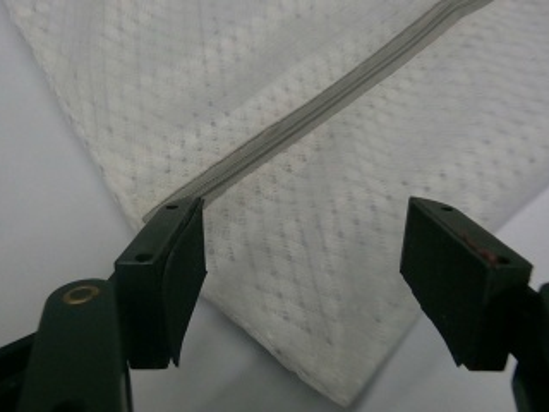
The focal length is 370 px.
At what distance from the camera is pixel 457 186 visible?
0.14 m

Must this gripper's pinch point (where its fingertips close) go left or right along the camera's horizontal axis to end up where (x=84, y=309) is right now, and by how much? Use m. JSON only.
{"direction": "left", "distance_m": 0.040}

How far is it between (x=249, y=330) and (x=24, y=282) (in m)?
0.08

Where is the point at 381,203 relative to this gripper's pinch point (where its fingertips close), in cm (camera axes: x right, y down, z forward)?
(3.1, -0.3, 2.6)

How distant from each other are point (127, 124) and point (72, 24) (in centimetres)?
6.1

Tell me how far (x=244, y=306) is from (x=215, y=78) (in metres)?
0.10

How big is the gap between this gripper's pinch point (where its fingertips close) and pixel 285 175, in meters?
0.03

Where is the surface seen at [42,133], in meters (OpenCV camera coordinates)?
(-0.095, -0.030, 0.149)

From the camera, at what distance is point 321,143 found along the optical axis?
0.15 m

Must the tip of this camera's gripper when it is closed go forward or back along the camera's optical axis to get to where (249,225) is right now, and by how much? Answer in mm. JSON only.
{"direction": "forward", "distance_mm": 24}

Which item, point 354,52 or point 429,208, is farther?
point 354,52

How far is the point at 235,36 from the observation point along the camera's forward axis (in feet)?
0.53

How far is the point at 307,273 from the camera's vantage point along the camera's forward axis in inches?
5.07

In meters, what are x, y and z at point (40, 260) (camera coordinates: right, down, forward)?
(-0.084, 0.019, 0.132)

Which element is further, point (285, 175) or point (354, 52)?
point (354, 52)

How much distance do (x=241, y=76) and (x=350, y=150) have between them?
0.06 m

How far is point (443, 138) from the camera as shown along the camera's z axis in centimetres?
14.8

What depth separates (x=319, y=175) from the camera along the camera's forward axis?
0.14 meters

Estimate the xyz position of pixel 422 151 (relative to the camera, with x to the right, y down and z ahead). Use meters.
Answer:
(0.058, -0.021, 0.146)

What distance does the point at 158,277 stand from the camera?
0.221 ft

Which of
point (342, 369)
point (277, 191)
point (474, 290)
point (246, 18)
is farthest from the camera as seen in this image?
point (246, 18)

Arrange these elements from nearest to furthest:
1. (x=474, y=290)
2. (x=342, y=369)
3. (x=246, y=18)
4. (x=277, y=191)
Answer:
(x=474, y=290), (x=342, y=369), (x=277, y=191), (x=246, y=18)

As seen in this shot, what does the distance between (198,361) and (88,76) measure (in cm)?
12.5

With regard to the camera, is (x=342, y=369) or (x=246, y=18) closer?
(x=342, y=369)

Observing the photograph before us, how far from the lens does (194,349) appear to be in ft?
0.40

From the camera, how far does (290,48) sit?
0.535ft

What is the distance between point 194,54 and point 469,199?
0.412ft
